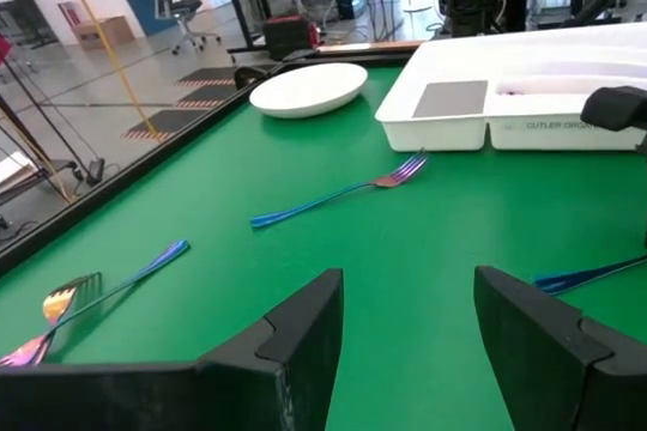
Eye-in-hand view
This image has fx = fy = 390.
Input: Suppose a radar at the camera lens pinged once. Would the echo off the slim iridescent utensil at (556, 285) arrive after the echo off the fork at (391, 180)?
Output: no
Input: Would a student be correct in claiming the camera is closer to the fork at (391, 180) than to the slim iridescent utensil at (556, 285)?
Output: no
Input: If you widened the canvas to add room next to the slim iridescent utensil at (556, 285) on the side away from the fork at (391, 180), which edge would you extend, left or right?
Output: right
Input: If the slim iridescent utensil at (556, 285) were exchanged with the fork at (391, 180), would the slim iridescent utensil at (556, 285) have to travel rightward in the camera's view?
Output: no
